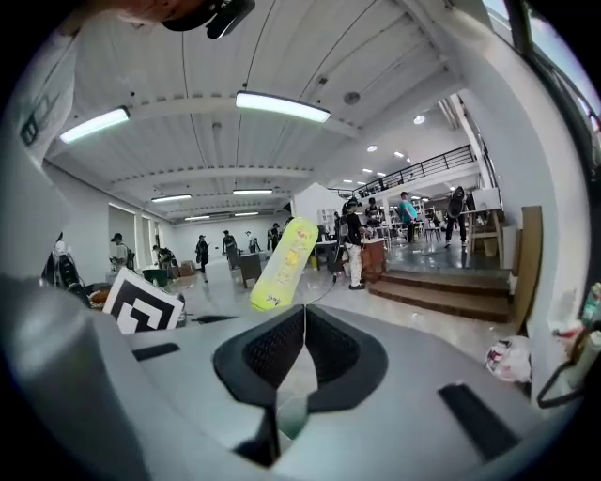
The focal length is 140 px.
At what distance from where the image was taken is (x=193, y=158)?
2.21m

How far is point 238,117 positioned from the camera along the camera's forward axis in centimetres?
161.1

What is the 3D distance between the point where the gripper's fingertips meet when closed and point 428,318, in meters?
1.76

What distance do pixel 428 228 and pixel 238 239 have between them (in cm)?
629.8

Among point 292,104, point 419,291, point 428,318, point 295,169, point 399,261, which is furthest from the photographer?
point 295,169

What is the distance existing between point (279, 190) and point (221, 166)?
2.22m

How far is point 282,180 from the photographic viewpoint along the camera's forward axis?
169.08 inches

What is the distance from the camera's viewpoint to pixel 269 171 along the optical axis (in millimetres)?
3397

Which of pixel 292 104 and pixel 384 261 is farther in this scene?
pixel 384 261

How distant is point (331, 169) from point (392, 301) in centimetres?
307.9

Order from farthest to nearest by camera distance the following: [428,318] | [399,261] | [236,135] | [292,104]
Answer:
1. [399,261]
2. [236,135]
3. [292,104]
4. [428,318]

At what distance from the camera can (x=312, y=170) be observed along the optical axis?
3898mm

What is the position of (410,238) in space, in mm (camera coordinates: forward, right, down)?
(3763, 3207, 30)

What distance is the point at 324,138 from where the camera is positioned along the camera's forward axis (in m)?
2.49

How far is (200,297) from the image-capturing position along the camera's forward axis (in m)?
2.58

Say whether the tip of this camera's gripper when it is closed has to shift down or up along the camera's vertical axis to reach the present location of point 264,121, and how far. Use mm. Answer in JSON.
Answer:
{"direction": "up", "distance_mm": 1866}

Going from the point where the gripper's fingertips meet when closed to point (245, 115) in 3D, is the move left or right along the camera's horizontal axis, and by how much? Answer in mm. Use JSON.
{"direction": "left", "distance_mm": 866}

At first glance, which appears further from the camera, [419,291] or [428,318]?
[419,291]

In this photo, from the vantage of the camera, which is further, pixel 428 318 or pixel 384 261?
pixel 384 261

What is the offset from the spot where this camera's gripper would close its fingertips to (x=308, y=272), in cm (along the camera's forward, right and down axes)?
(360.6, 8.3, 90.0)

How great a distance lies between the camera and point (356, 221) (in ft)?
7.35

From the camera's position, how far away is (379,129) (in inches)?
75.12

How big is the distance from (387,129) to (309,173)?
2.41 meters

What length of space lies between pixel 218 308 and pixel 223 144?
9.606 feet

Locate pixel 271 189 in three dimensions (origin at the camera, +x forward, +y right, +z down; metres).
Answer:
(4.269, -1.061, -1.505)

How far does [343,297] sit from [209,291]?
308.7 cm

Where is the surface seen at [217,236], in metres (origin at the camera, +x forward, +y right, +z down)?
(4.834, -3.314, -0.034)
